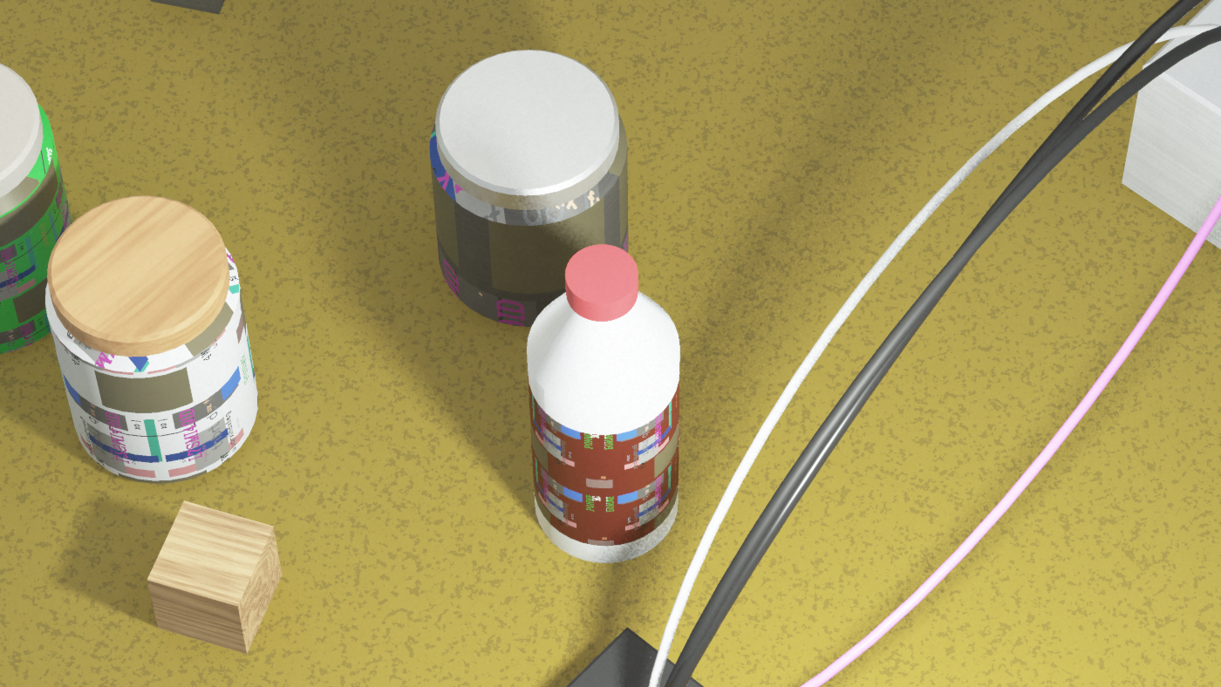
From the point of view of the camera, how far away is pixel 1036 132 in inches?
68.70

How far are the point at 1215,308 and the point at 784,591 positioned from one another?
256 mm

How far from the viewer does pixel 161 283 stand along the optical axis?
5.107 ft

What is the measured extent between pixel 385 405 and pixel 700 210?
18.4 centimetres

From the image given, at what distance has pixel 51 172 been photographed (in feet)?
5.292

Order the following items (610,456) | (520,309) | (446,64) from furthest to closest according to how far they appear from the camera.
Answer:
(446,64) > (520,309) > (610,456)

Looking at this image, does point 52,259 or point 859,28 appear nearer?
point 52,259

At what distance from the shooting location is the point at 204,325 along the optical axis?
1.556 meters

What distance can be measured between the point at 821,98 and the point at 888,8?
6.7cm

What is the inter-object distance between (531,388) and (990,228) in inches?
8.44

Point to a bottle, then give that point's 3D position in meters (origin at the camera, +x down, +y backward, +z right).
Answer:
[604, 411], at (0.029, -1.509, -0.002)

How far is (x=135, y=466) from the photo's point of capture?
63.81 inches

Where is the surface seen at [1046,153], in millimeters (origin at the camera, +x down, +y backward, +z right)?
(-79, -1487, 180)

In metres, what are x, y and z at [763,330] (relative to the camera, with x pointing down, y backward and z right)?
(-0.006, -1.682, 0.071)

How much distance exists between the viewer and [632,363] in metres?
1.502

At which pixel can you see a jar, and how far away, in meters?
(525,180), 1.600 meters

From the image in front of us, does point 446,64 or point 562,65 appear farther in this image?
point 446,64

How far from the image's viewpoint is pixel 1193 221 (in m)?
1.704

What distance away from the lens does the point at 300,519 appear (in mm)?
1627
